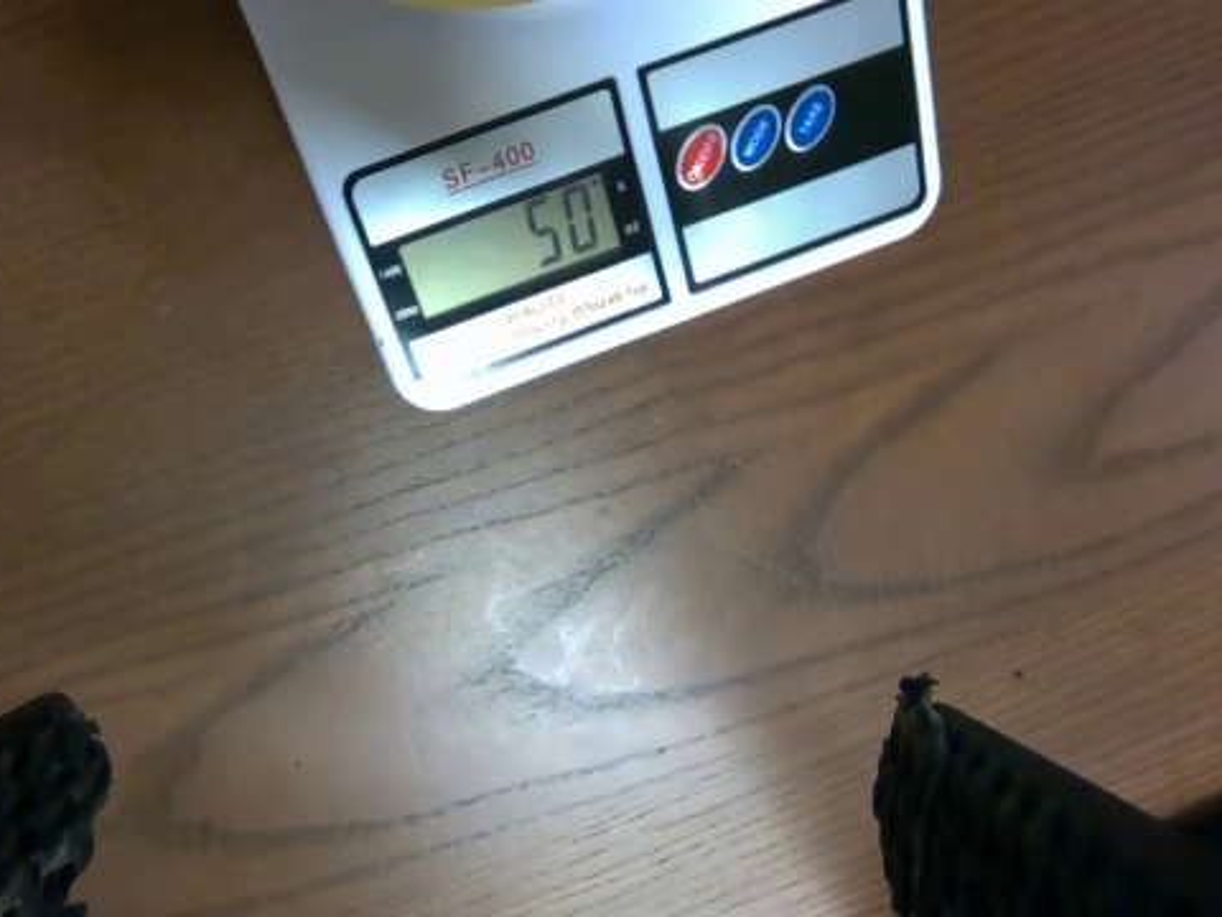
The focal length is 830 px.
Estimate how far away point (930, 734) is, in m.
0.089
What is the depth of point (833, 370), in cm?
23.9
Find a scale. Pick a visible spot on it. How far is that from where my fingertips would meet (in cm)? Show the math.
Where the fingertips would meet: at (488, 752), depth ≈ 9.5 cm
Scale: at (645, 207), depth ≈ 20.2 cm
Forward = object depth - fingertip depth = 20.2 - 9.5 = 10.7 cm
Right of the fingertips ≈ 3.7 cm
Down from the fingertips ≈ -9.5 cm
Straight-line distance = √(forward² + right² + down²) = √(10.7² + 3.7² + (-9.5)²) = 14.8 cm
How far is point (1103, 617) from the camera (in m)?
0.274
